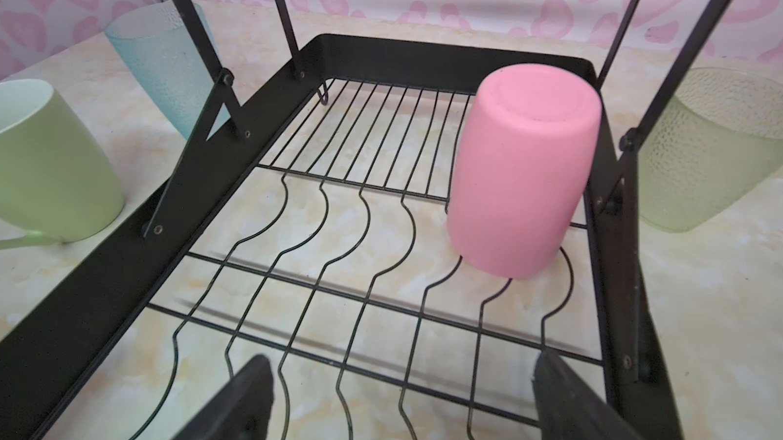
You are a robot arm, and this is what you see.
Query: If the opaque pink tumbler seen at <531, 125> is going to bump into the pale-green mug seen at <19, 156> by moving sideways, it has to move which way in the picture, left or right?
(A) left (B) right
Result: A
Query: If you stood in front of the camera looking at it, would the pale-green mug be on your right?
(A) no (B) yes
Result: B
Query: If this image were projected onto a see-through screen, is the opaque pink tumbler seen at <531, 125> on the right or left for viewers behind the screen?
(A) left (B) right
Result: A
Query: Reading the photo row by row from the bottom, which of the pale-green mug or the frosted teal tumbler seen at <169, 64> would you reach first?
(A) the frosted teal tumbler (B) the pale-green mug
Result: B
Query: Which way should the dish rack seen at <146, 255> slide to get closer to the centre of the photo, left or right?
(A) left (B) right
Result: B
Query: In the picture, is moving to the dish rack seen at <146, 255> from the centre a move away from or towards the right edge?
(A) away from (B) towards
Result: A
